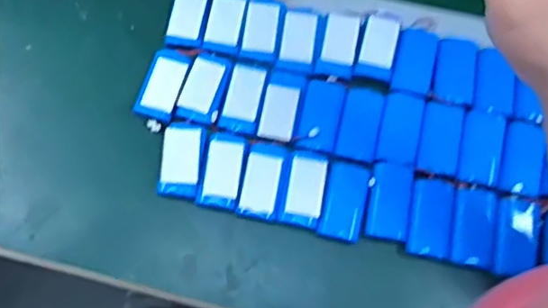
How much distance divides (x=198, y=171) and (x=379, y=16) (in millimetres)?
232

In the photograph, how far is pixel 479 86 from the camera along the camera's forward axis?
558mm

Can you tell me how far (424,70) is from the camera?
1.860 ft

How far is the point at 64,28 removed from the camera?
1.907 ft

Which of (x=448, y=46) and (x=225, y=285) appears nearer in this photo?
(x=225, y=285)

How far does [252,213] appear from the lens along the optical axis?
0.516m

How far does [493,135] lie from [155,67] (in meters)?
0.316

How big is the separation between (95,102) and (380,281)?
0.314 metres

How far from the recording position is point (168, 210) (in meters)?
0.533

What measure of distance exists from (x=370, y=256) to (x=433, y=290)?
61 millimetres

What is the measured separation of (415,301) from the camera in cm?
52.1

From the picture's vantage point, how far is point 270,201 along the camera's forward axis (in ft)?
1.701

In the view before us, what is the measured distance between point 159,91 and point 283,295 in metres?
0.218

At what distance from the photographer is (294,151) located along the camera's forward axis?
1.755ft

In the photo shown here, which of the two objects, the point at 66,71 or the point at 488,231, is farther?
the point at 66,71

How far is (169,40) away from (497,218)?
1.117ft

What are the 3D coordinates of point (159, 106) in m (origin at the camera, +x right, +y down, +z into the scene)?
(-0.106, -0.044, 0.541)

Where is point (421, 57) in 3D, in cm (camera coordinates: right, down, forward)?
(14.0, -9.2, 57.0)

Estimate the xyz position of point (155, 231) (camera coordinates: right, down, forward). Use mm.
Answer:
(-108, 71, 531)

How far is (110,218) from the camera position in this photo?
1.756 feet
